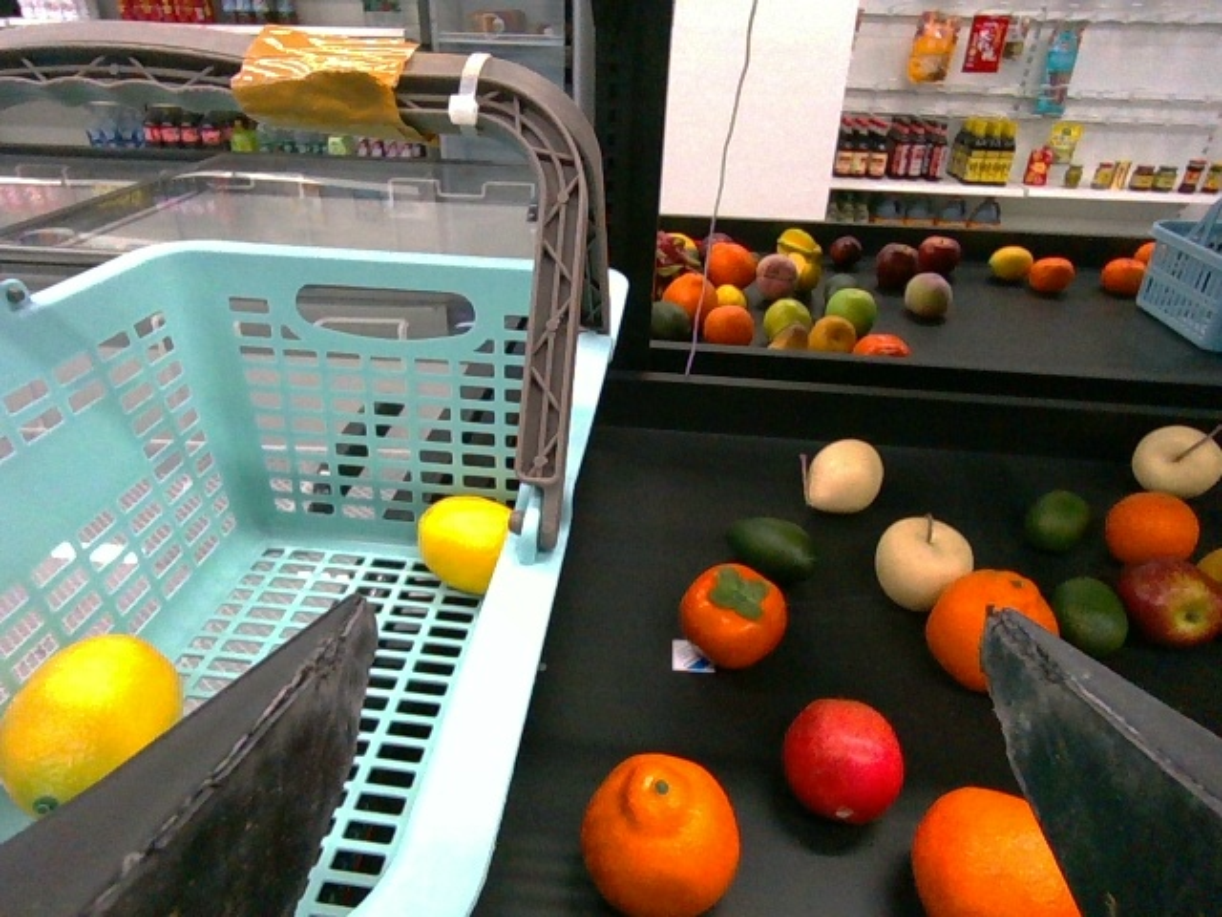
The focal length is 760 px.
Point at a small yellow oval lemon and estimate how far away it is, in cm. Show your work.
Pixel: (463, 545)
Endpoints: (444, 584), (473, 495)
Span in the image = √((473 − 444)² + (584 − 495)²) = 94 px
Physical span ≈ 5.5 cm
Distance = focal length × physical span / span in the image = 760 × 5.5 / 94 = 44.5 cm
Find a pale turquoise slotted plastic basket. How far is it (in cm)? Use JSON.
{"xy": [231, 423], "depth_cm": 47.3}
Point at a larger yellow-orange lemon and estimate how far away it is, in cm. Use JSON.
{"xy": [83, 717], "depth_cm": 30.7}
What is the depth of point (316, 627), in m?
0.090
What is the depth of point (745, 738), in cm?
56.9
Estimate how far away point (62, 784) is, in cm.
29.8
